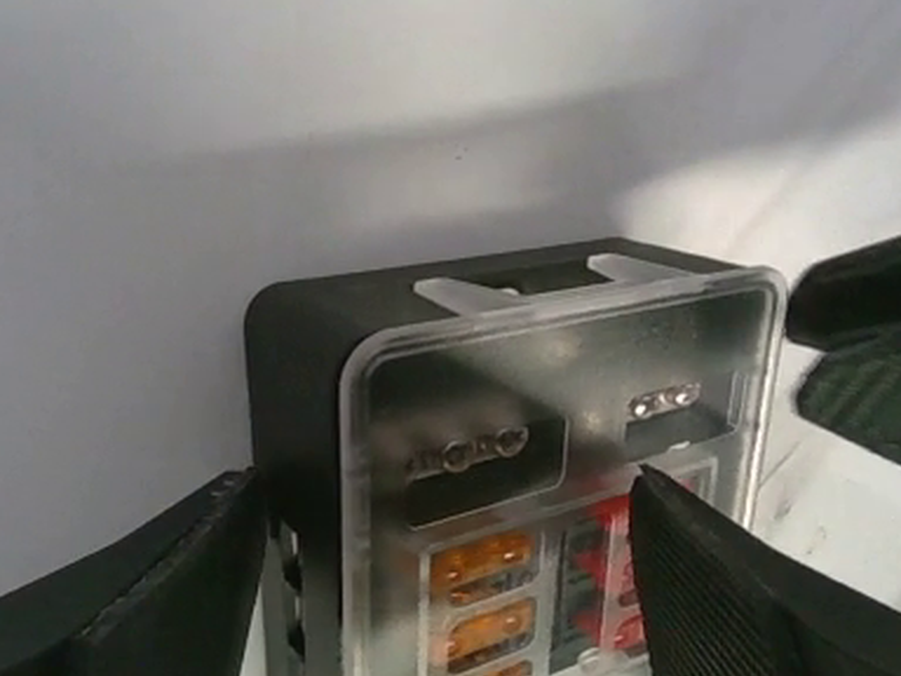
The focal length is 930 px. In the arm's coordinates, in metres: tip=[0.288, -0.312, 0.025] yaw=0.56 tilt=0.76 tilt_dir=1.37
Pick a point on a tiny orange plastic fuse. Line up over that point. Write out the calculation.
Tiny orange plastic fuse: pixel (489, 555)
Spot straight below the gripper: (421, 471)
Offset right in the image ≈ 0.002 m
Offset up in the image ≈ -0.007 m
Image right, in the arm's axes = (cos(yaw), sin(yaw)) = (cos(0.56), sin(0.56)) = (0.847, 0.531)
Image up, in the arm's axes = (-sin(yaw), cos(yaw)) = (-0.531, 0.847)
Move = offset right × image right + offset up × image up = 0.002 × (0.847, 0.531) + (-0.007) × (-0.531, 0.847) = (0.005, -0.005) m
New position = tip + move = (0.288, -0.312) + (0.005, -0.005) = (0.293, -0.317) m
Length of the move = √(0.005² + (-0.005)²) = 0.007 m
Lined up already (within 0.02 m)? 0.007 < 0.02, so yes
